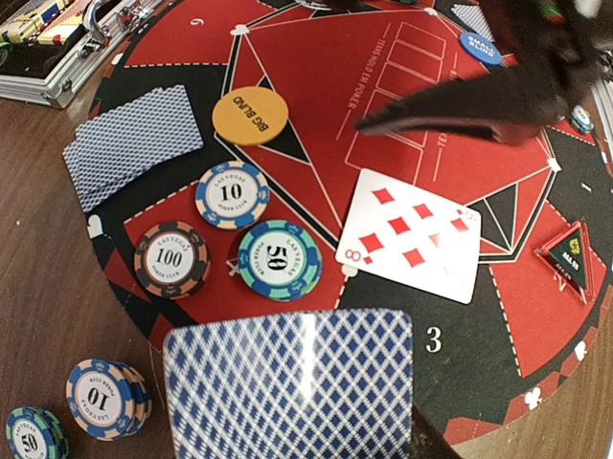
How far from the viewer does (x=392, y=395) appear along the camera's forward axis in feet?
0.215

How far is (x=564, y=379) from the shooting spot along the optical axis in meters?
0.163

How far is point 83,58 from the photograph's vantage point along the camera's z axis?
0.592 feet

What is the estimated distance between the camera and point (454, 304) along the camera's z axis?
0.172 meters

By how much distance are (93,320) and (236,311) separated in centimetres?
8.5

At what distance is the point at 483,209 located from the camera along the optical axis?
0.194m

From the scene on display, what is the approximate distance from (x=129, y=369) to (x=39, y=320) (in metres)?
0.074

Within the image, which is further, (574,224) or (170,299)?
(574,224)

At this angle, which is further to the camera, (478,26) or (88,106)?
(478,26)

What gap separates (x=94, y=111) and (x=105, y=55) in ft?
0.222

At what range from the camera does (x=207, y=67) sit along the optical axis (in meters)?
0.206

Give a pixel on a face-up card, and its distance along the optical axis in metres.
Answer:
(412, 233), 0.181 metres

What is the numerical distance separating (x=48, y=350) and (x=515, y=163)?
1.128ft

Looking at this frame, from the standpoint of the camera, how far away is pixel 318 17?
239 mm

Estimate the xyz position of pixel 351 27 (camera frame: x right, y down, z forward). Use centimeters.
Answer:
(3.1, -18.5, 23.9)

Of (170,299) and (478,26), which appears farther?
(478,26)

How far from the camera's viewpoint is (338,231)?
0.582 feet

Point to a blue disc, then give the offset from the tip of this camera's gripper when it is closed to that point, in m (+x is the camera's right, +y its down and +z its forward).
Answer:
(479,45), offset (0.163, -0.247, 0.161)

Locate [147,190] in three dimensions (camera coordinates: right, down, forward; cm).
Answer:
(-9.9, -2.9, 17.1)
